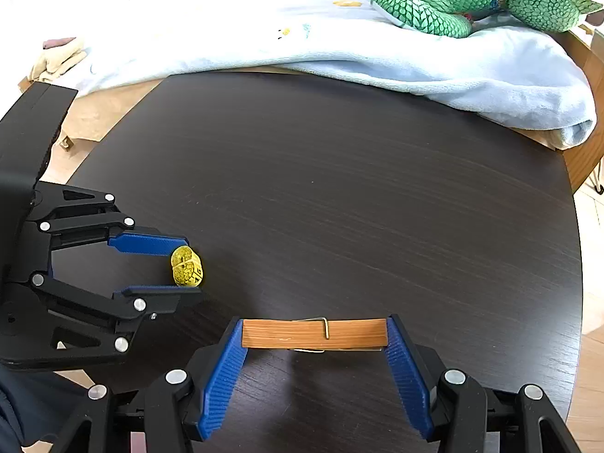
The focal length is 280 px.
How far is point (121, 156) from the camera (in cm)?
27.4
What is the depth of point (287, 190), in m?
0.218
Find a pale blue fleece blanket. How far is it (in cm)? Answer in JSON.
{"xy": [475, 69], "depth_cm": 23.2}
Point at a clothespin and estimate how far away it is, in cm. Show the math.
Location: (314, 332)
Endpoints: (314, 317), (314, 352)
Apparent size = 352 - 317 = 35 px
Real size ≈ 1.4 cm
Depth = focal length · real size / apparent size = 280 · 1.4 / 35 = 11.2 cm
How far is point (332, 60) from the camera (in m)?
0.286
